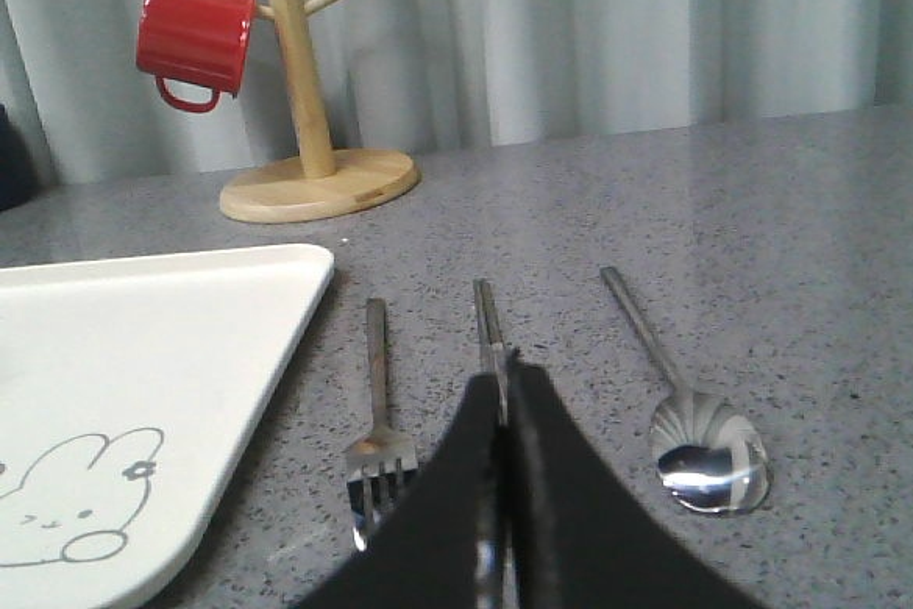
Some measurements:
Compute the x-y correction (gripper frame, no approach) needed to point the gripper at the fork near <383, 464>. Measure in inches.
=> 1.6 in left and 3.7 in down
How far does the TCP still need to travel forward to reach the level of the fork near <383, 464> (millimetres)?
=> about 110 mm
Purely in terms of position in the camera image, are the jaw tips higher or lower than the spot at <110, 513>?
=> higher
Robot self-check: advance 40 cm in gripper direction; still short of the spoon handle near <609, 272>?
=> no
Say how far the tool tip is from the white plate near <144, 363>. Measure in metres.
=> about 0.298 m
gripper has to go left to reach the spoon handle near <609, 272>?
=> no
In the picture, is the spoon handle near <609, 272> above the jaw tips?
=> yes
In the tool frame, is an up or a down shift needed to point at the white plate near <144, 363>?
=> down
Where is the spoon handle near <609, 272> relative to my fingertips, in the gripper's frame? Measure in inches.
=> 2.2 in right, 3.8 in down and 10.5 in forward
